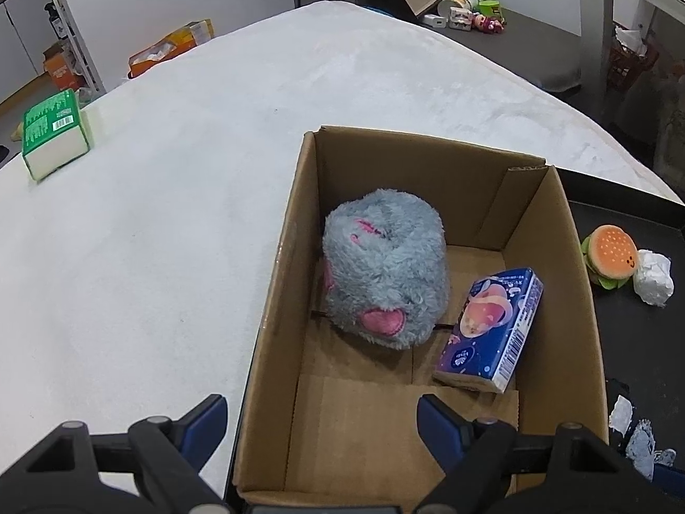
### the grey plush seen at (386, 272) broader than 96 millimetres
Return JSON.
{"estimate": false}

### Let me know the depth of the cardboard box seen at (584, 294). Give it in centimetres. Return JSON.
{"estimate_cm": 15.8}

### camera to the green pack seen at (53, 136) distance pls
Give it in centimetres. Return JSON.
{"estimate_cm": 39.5}

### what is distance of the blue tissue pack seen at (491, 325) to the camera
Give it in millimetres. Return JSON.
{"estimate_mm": 201}

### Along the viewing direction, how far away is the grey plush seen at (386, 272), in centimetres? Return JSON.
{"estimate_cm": 19.7}

